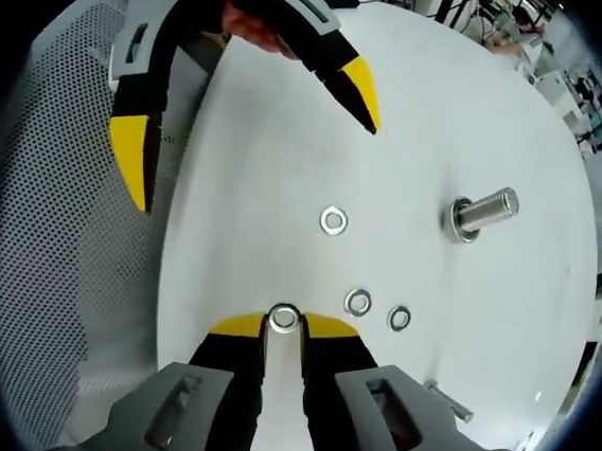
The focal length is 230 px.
The estimated width of the small washer at (x=332, y=211) is 0.019 meters.
